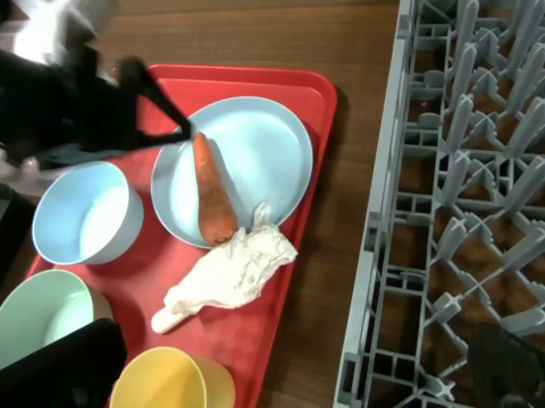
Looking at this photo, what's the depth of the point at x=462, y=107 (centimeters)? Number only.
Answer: 27.7
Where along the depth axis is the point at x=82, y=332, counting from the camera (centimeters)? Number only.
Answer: 8.3
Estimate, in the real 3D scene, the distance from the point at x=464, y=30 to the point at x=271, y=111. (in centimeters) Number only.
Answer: 21.0
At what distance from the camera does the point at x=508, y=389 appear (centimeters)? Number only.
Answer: 7.6
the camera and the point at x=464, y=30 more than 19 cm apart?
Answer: yes
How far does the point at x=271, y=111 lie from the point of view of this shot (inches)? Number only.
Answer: 16.4
